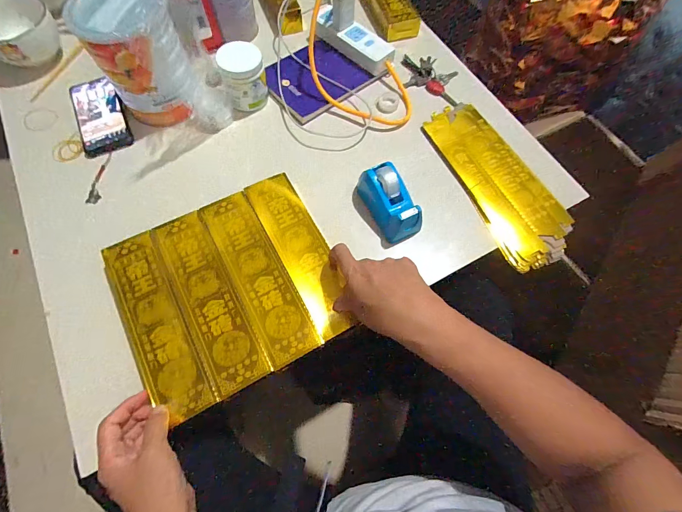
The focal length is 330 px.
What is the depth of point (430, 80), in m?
0.622
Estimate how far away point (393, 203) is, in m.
0.459
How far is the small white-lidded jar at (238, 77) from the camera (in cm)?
54.9
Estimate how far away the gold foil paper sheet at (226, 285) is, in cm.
43.2
